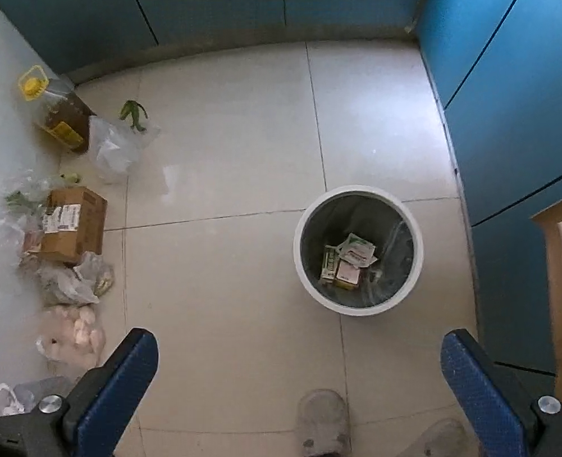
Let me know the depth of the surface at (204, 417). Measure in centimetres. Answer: About 77.8 cm.
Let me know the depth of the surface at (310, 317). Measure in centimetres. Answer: About 82.5 cm.
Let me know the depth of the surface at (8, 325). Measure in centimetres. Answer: About 64.5 cm.
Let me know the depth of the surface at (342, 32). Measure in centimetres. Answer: About 96.2 cm.
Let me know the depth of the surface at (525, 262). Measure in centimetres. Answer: About 53.1 cm.
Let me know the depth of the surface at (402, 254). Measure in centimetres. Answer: About 65.3 cm.
